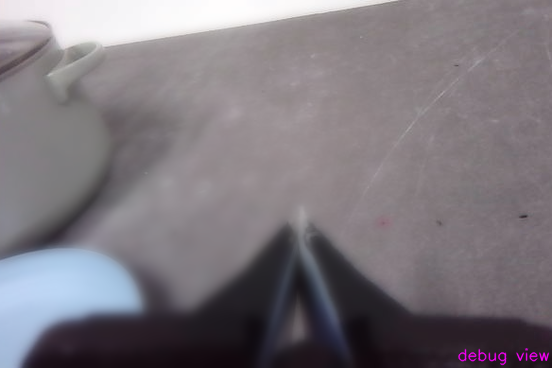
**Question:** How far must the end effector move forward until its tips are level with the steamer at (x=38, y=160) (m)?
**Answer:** 0.172 m.

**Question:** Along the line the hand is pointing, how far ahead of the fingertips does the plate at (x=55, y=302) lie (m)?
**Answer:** 0.112 m.

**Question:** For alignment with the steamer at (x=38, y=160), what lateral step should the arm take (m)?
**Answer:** 0.189 m left.

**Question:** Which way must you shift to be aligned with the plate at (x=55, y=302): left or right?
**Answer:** Left.

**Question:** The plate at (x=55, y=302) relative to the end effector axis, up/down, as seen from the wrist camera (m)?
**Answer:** 0.124 m down.

